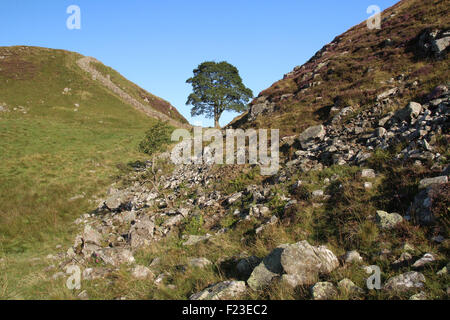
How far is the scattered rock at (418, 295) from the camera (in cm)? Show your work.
Edges: (409, 298), (427, 297)
Real size ≈ 27.5 cm
Apparent size = √((427 − 409)² + (298 − 297)²) = 18 px
Focal length ≈ 240 px
Depth = focal length × real size / apparent size = 240 × 27.5 / 18 = 366.7 cm
